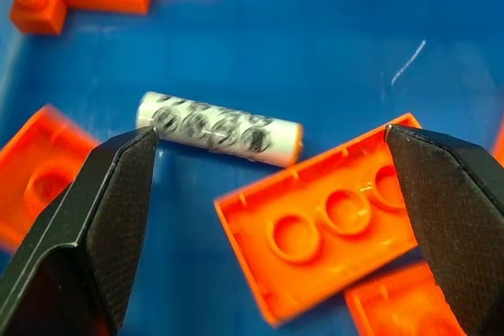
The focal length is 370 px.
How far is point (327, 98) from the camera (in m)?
0.12
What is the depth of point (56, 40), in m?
0.14
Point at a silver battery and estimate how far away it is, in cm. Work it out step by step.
Location: (217, 130)
Edges: (137, 112), (300, 147)
Span in pixels = √((300 - 137)² + (147 - 112)²) = 167 px
Actual span ≈ 5.0 cm
Distance = focal length · actual span / span in pixels = 370 · 5.0 / 167 = 11.1 cm
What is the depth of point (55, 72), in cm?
12.9
